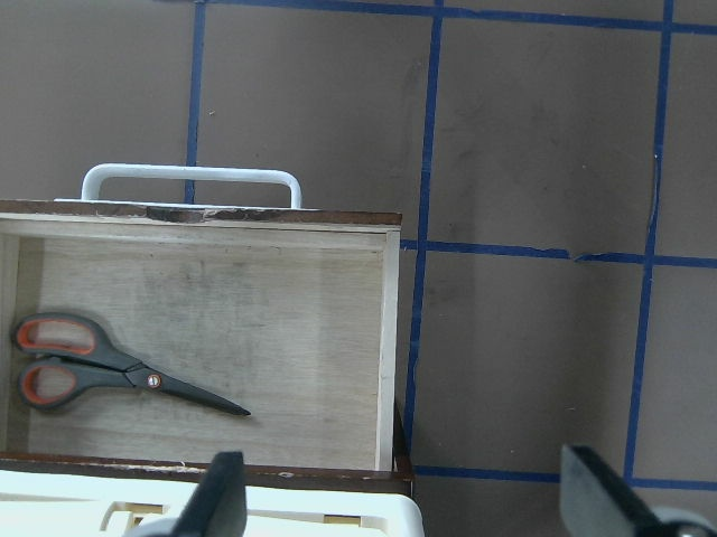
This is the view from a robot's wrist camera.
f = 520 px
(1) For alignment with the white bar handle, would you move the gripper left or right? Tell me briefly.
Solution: Aligning the TCP with the white bar handle requires a shift to the left.
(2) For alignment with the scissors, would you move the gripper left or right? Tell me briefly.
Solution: Aligning the TCP with the scissors requires a shift to the left.
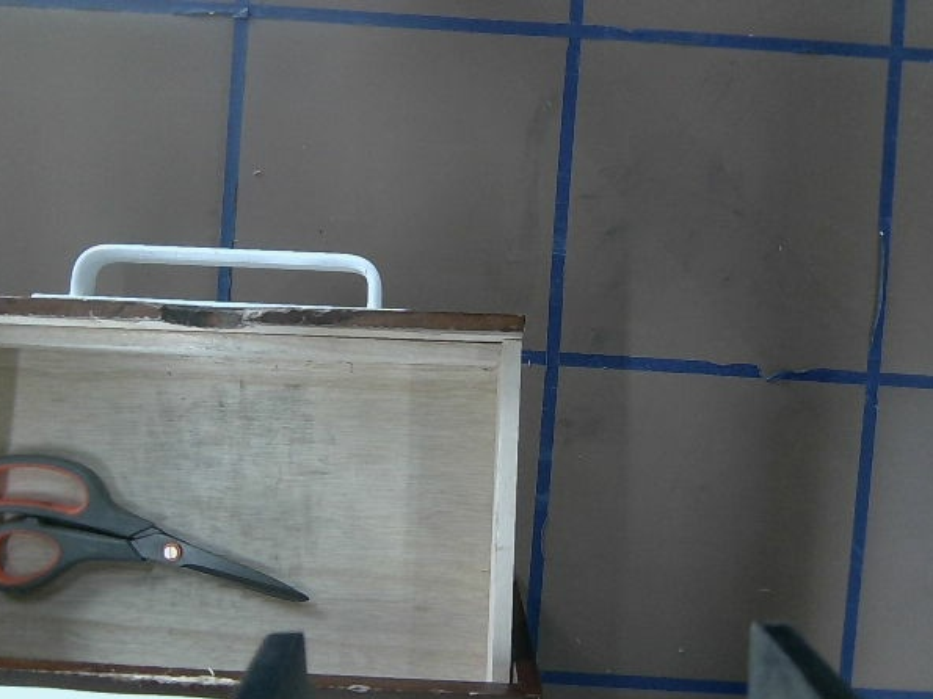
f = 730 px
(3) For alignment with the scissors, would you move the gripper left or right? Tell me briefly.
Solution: Aligning the TCP with the scissors requires a shift to the left.
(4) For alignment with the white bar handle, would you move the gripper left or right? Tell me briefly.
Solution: Aligning the TCP with the white bar handle requires a shift to the left.
